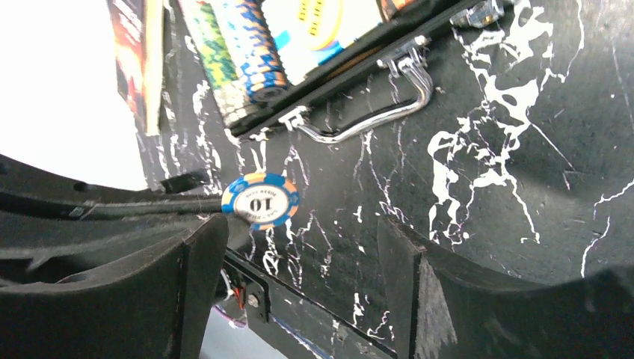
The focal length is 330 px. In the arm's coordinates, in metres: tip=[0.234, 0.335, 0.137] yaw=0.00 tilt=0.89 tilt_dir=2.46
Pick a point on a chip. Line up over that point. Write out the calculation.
Chip: at (260, 197)
Going straight down, the gripper lands at: (423, 162)
Gap right in the picture ≈ -0.029 m
Gap up in the picture ≈ 0.004 m
Picture right, in the arm's axes = (cos(yaw), sin(yaw)) = (cos(0.00), sin(0.00)) = (1.000, 0.000)
Picture up, in the arm's axes = (-sin(yaw), cos(yaw)) = (0.000, 1.000)
Move = gap right × picture right + gap up × picture up = -0.029 × (1.000, 0.000) + 0.004 × (0.000, 1.000) = (-0.029, 0.004) m
Target = tip + move = (0.234, 0.335) + (-0.029, 0.004) = (0.205, 0.339) m
Distance to move = √((-0.029)² + 0.004²) = 0.029 m
Lined up to begin with (within 0.02 m)? 0.029 ≥ 0.02, so no
